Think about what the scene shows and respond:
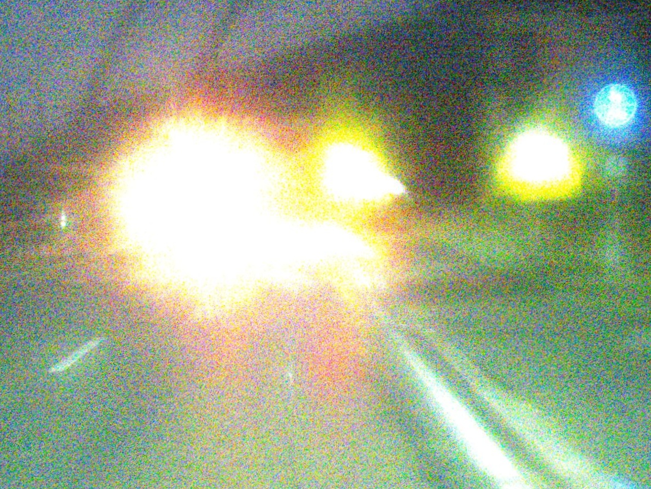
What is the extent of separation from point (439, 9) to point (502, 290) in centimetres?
543

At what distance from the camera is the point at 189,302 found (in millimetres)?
25996

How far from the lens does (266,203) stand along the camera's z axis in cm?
2622

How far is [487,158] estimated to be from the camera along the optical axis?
36236mm

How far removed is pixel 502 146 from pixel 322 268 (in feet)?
35.9

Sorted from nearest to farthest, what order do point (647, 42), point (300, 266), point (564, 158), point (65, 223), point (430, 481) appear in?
point (430, 481), point (300, 266), point (647, 42), point (564, 158), point (65, 223)

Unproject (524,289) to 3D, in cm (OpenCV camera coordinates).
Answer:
(377, 84, 3620)

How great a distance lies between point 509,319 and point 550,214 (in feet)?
6.98

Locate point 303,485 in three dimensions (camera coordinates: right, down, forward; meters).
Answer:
(-0.13, 1.35, 10.74)

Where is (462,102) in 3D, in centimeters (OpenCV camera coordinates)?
(259, -267, 3607)

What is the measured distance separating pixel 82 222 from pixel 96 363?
108ft

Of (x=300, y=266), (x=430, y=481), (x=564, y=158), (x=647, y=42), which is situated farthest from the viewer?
(x=564, y=158)

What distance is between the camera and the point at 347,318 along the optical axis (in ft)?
85.3

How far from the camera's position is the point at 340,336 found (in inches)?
1025

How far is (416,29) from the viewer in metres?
36.1

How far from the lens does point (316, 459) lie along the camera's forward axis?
39.9 ft

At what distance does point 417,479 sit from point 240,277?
48.5 ft

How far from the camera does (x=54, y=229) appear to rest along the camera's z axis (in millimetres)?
51145

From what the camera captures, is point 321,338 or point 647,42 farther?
point 647,42

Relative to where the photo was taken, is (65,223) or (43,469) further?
(65,223)

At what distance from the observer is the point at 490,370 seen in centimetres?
3619

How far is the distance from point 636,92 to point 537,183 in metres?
8.13

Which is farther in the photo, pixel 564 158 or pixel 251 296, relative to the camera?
pixel 564 158
